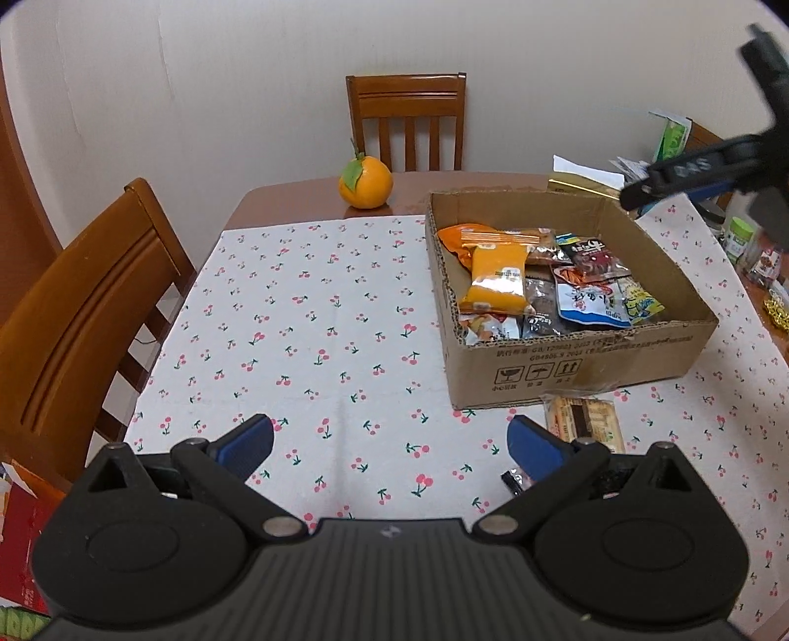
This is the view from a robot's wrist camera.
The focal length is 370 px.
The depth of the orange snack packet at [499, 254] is 0.311 meters.
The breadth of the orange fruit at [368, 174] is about 0.076 meters.
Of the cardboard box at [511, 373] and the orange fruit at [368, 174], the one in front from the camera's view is the cardboard box.
